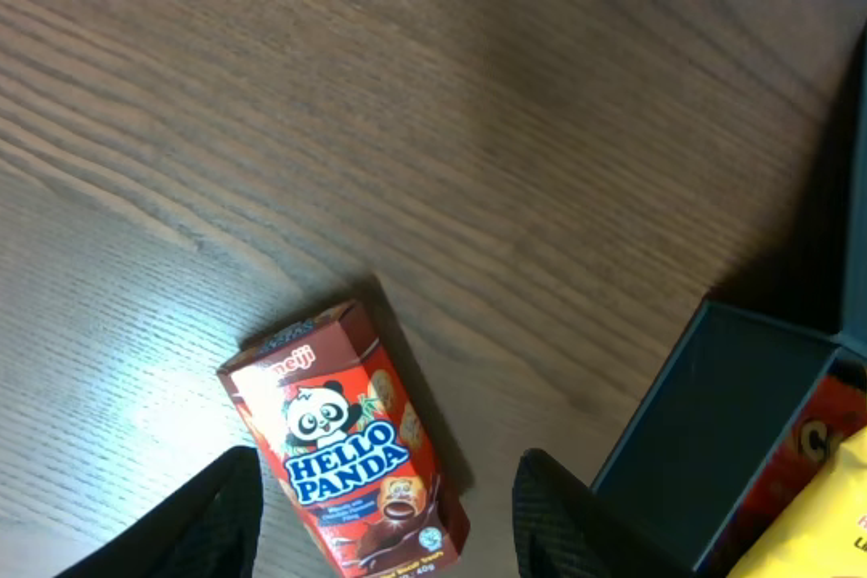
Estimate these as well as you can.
[request] If the photo were flipped vertically, which side would the yellow bag at (827, 538) be on, right or left?
[reply] right
[request] With col = int(2 * x / width), which index would the yellow bag at (827, 538) get, column 1 or column 0?
[reply] column 1
